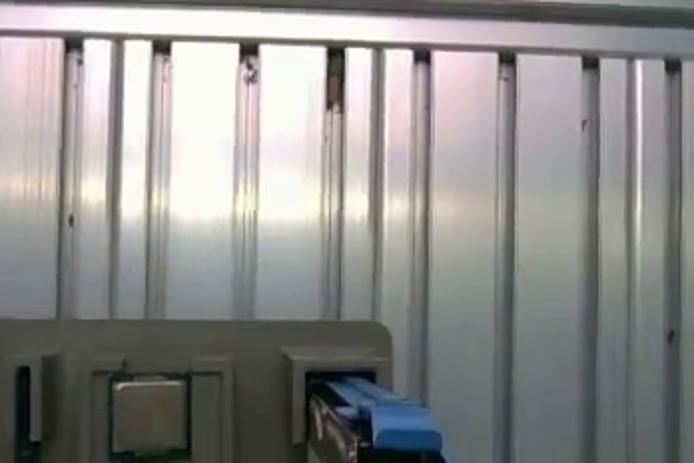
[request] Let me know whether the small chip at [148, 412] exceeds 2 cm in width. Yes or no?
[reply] yes
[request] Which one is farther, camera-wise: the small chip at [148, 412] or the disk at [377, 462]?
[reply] The small chip is more distant.
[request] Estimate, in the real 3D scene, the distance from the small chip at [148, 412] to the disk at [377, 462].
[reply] 15.8 cm
